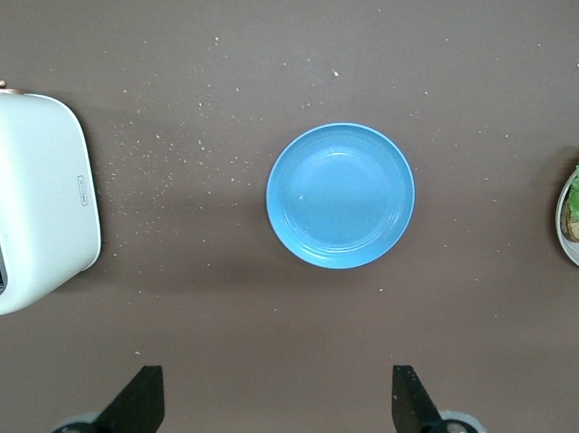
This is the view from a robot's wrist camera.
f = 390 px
Input: Please determine whether the toaster near column 36, row 202 is closer to the camera than the point at column 126, row 223. Yes or no?
Output: yes
Input: Nearer to camera: the point at column 59, row 126, or the point at column 264, row 404?
Output: the point at column 59, row 126
Input: How far away does the point at column 339, row 429 sit from the point where this was shot?
Output: about 63.0cm
Input: Can you tell me which is farther away, the point at column 321, row 62 or the point at column 120, row 331?
Output: the point at column 120, row 331
Input: Looking at this photo, what's the depth of the point at column 424, row 349?
Output: about 59.8cm
Input: How long would a straight line from the point at column 424, row 349 to the toaster near column 36, row 202 be?
Output: about 55.6cm
